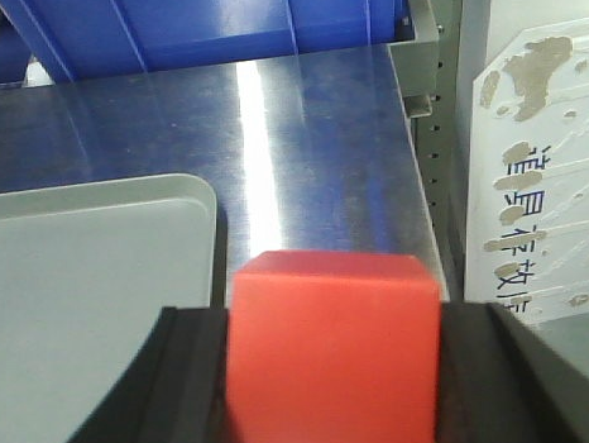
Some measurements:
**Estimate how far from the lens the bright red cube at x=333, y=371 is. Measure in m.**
0.10 m or so.

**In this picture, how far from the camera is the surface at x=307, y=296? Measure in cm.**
It's about 10 cm away.

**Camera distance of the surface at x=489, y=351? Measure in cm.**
Its depth is about 10 cm.

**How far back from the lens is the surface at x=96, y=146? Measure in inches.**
Looks like 19 in.

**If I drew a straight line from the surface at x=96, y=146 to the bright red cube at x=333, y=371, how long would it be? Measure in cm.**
Straight line: 42 cm.

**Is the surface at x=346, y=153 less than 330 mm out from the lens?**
nope

